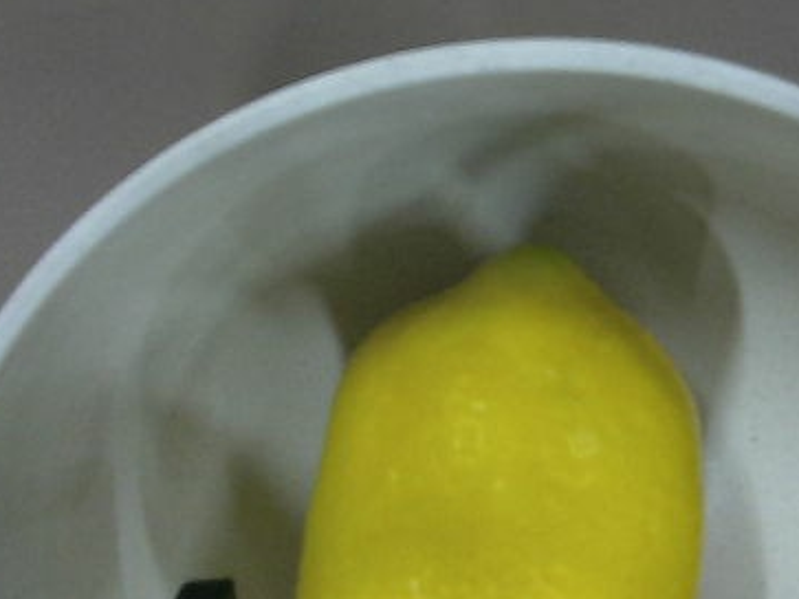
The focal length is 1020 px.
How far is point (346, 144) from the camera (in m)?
0.142
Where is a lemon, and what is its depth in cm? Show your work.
Location: (507, 527)
Endpoints: (311, 502), (701, 502)
Span in the image = 701 − 311 = 390 px
Physical span ≈ 5.5 cm
Distance = focal length × physical span / span in the image = 1020 × 5.5 / 390 = 14.4 cm
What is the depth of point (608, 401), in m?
0.136
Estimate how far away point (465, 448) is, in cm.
13.3
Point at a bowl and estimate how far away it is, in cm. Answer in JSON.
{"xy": [47, 362], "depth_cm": 12.6}
